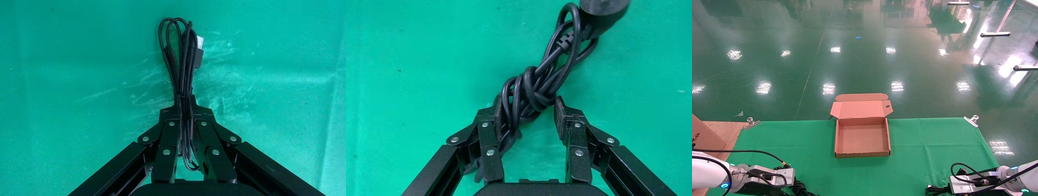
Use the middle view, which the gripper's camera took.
Query: The surface at <372, 94> — depth? A rough figure will do.
Result: Around 18cm
Query: For this image, determine the depth of the surface at <395, 38>. A rough figure will do.
Result: Around 17cm
Query: Say the depth of the surface at <500, 50>. A rough figure will do.
Result: Around 17cm
